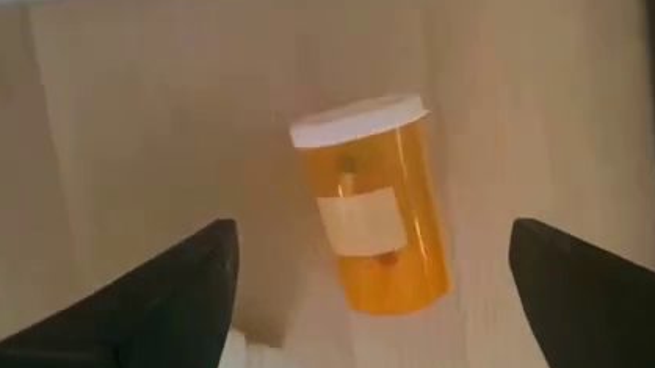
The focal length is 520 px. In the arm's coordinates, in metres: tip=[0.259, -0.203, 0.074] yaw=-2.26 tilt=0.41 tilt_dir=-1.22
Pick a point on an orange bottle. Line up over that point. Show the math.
Orange bottle: pixel (359, 141)
Spot straight below the gripper: (302, 216)
Error right in the picture ≈ 0.012 m
Error up in the picture ≈ 0.027 m
Picture right, in the arm's axes = (cos(yaw), sin(yaw)) = (cos(-2.26), sin(-2.26)) = (-0.636, -0.772)
Picture up, in the arm's axes = (-sin(yaw), cos(yaw)) = (0.772, -0.636)
Move = error right · picture right + error up · picture up = 0.012 · (-0.636, -0.772) + 0.027 · (0.772, -0.636) = (0.013, -0.026) m
Target = tip + move = (0.259, -0.203) + (0.013, -0.026) = (0.272, -0.229) m
Length of the move = √(0.013² + (-0.026)²) = 0.029 m
Lined up before moving (within 0.02 m)? 0.029 ≥ 0.02, so no
